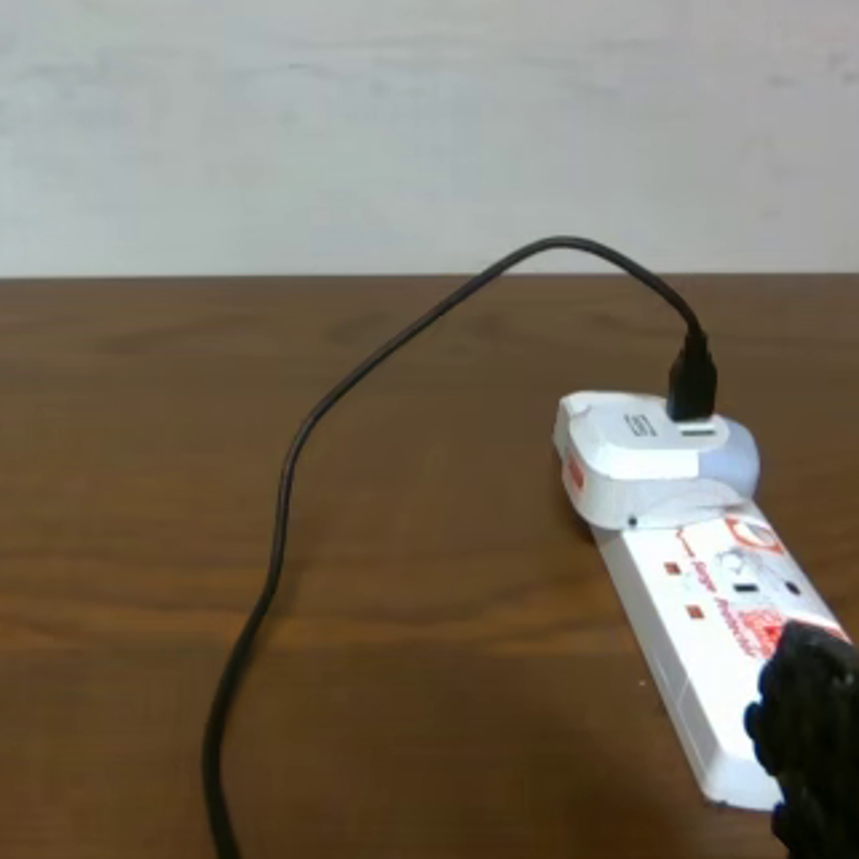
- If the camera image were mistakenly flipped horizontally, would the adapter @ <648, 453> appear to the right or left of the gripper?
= left
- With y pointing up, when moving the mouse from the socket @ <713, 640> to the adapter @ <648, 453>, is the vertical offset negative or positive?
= positive
